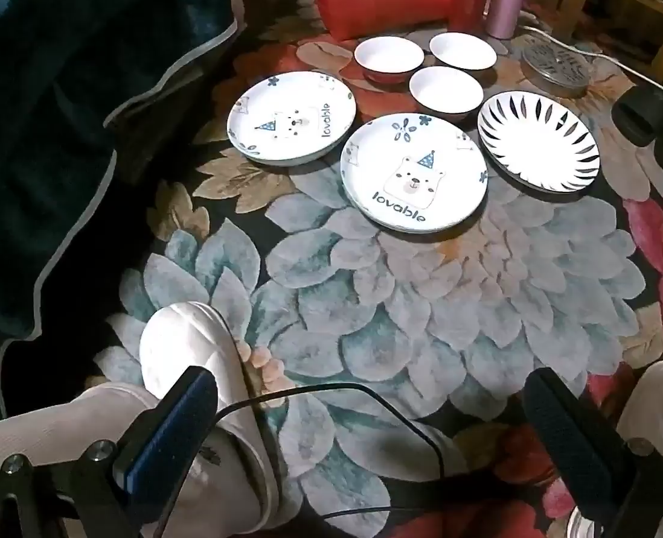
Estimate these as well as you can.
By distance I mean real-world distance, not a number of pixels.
Query: I'm wondering how far point (140,291) is from point (235,207).
Result: Approx. 6.7 inches.
Query: What's the depth to point (235,207)?
Result: Approx. 18.9 inches.
Query: Compute the depth of point (570,148) in camera coordinates.
Result: Approx. 18.4 inches.
Query: Looking at this photo, what's the depth of point (264,420)?
Result: Approx. 14.7 inches.
Query: Looking at this photo, would you say point (251,417) is nearer to the camera than point (140,291)? Return a boolean.
Result: True
Query: Which is the more distant of point (183,341) and point (148,86)?
Result: Point (148,86).
Query: Any idea how far point (570,148) is from point (183,341)?
Result: Approx. 23.3 inches.
Query: distance from point (251,417) to point (264,420)?
Result: Approx. 0.8 inches.
